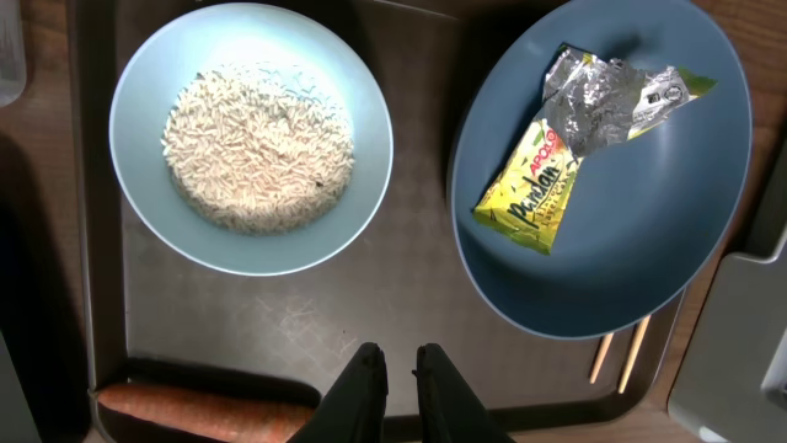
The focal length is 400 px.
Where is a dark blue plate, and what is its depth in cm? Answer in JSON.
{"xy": [659, 185], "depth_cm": 27.9}
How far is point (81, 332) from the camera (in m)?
0.223
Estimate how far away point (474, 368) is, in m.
0.298
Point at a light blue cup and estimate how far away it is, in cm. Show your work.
Position in the image: (230, 32)
Edge pixels: (110, 139), (391, 139)
Span in the image = 391 - 110 = 281 px
Physical span ≈ 12.0 cm
Distance from the camera = focal length · physical span / span in the image = 400 · 12.0 / 281 = 17.1 cm
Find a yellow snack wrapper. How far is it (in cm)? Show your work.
Position in the image: (520, 208)
Edge pixels: (508, 236), (560, 140)
Span in the image = √((560 - 508)² + (236 - 140)²) = 109 px
Physical span ≈ 6.8 cm
Distance from the camera = focal length · physical span / span in the image = 400 · 6.8 / 109 = 25.0 cm
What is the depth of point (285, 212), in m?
0.220
